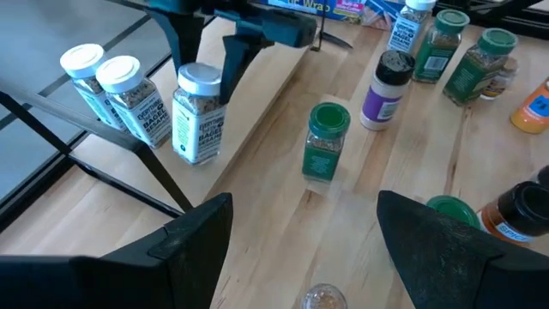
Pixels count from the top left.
(1) To grasp the white round lid located at x=81, y=60, what opening width is needed, in centimeters? Tell me briefly.
Solution: The white round lid located at x=81, y=60: about 5 cm.
(2) Tell me how wide the white-lidded jar located at x=134, y=98 is. I need it in centimeters. Tell me briefly.
Solution: Close to 5 cm.
(3) From this photo, how wide is the green-lidded jar located at x=328, y=117, in centimeters? Tell me briefly.
Solution: I'd say 4 cm.
(4) Say the depth of the white round lid located at x=81, y=60. I need it in centimeters. Tell me briefly.
Solution: Close to 30 cm.
